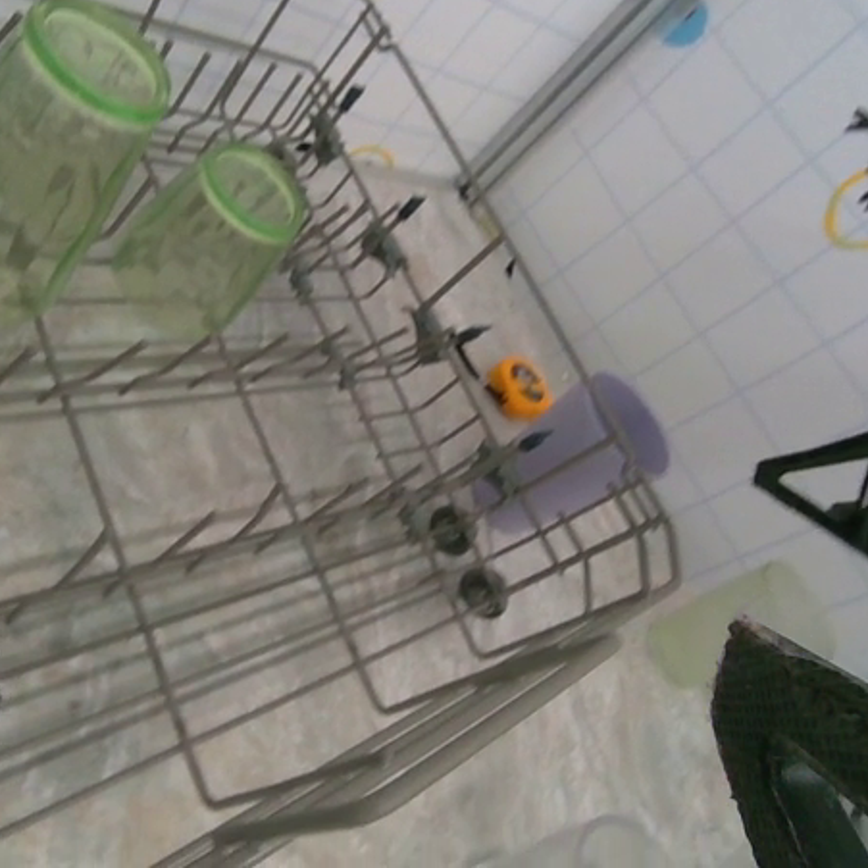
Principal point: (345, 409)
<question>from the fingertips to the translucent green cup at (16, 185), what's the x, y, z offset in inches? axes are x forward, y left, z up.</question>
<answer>8.5, 5.4, 4.9</answer>
